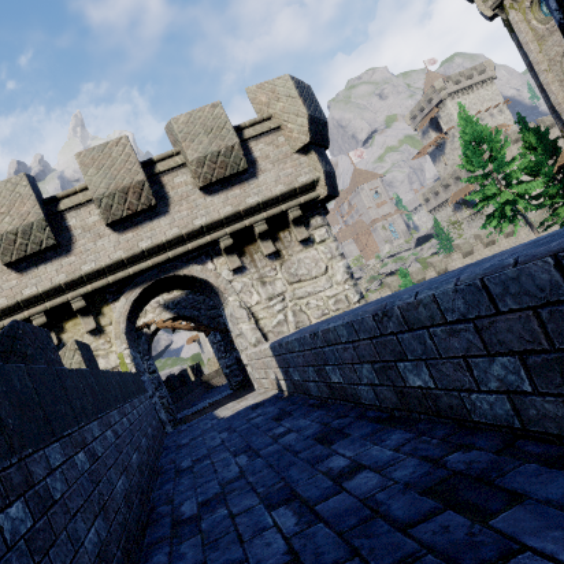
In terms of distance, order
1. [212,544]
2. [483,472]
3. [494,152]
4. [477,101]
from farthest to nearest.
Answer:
1. [477,101]
2. [494,152]
3. [212,544]
4. [483,472]

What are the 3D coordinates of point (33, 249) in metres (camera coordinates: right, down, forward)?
(-5.88, -0.77, 9.75)

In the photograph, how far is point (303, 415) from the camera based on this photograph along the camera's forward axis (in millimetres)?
5919

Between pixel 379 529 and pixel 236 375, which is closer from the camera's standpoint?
pixel 379 529

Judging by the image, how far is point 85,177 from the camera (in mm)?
10169

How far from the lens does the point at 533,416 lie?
2.63 metres

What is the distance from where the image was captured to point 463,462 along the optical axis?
2.76 m

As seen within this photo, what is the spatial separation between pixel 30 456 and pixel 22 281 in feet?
30.0

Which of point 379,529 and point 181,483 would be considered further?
point 181,483

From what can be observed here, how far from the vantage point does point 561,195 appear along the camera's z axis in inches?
1501

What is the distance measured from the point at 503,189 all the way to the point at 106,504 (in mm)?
38566

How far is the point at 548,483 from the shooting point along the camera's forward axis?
2.18 meters

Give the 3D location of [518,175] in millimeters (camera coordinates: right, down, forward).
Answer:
(16808, -7475, 35736)

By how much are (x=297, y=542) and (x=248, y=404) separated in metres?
6.86

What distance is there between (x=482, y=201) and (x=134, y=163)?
103 feet

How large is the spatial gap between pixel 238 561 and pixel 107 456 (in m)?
1.80

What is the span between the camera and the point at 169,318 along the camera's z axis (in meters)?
18.6

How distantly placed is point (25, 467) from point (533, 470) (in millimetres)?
2609

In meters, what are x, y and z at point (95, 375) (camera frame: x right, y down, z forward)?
(-2.21, 1.10, 4.83)

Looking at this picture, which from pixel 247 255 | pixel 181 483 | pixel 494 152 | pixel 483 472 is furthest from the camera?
pixel 494 152

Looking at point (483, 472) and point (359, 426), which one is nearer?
point (483, 472)

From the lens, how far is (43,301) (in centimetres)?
993

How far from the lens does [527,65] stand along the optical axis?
106ft
